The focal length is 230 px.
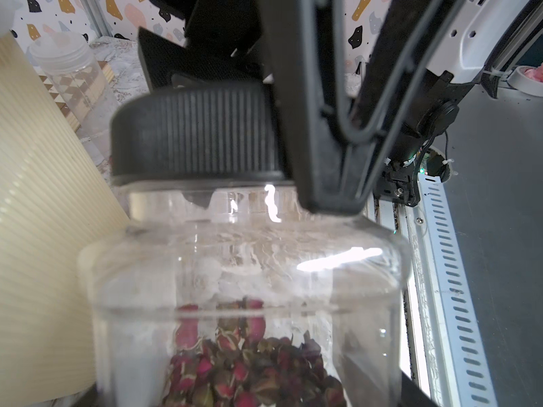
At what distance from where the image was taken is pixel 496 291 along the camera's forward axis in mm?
327

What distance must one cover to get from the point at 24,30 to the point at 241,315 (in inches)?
30.04

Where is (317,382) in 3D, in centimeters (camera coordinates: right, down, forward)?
(1.3, 4.7, 6.4)

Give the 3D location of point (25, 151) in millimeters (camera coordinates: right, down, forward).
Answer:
(-135, -27, 117)

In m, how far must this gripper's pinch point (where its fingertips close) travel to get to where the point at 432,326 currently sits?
0.301

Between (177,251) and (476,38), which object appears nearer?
(177,251)

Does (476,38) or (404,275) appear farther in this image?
(404,275)

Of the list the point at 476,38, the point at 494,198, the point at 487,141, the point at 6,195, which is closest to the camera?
the point at 6,195

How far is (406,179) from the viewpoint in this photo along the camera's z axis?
0.388m

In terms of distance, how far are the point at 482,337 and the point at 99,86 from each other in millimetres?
541

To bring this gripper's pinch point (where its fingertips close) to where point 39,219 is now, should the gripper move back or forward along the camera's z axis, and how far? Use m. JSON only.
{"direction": "forward", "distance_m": 0.028}

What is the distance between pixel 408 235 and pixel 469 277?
0.088 m

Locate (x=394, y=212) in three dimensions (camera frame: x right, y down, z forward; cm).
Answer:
(19.7, 1.5, 38.3)

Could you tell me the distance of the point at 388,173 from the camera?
1.290ft

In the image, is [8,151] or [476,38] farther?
[476,38]

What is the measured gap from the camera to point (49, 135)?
0.137m

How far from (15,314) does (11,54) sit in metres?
0.129

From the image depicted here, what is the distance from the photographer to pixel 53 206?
0.436ft

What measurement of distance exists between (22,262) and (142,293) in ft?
0.385

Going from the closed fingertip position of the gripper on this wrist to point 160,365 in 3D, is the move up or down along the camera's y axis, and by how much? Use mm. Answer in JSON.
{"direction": "up", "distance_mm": 19}

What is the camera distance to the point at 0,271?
0.313 feet

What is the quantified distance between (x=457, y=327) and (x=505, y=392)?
0.215 ft

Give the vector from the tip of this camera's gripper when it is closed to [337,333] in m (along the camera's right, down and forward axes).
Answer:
(0.021, -0.026, -0.042)

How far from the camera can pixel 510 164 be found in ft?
1.543

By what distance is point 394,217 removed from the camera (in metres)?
0.378

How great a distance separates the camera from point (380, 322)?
5.4 cm

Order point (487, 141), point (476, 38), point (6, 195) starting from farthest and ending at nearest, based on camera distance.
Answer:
point (487, 141)
point (476, 38)
point (6, 195)
